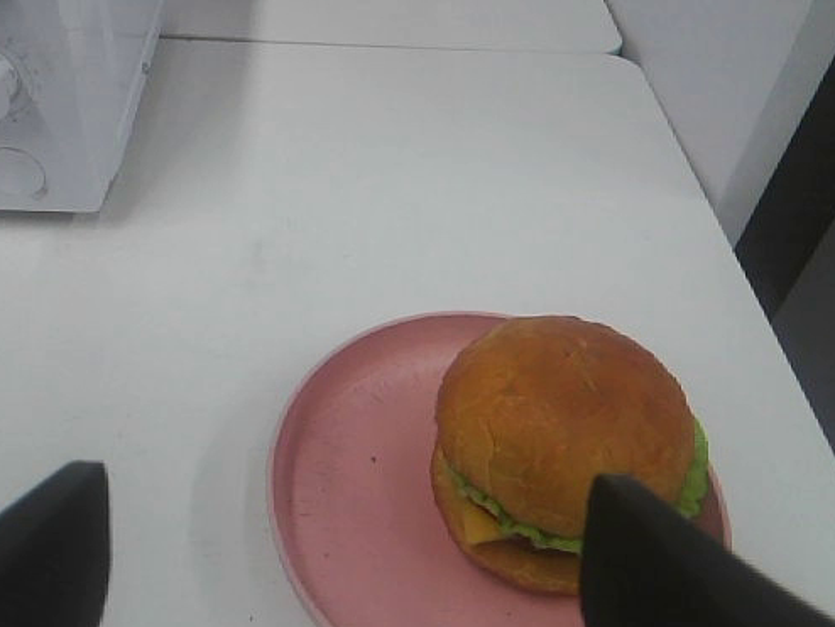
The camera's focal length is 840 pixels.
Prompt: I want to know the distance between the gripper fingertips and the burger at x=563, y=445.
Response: Around 19.2 cm, I'd say.

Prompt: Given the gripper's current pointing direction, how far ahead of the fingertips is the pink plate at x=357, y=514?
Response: Around 22.5 cm forward.

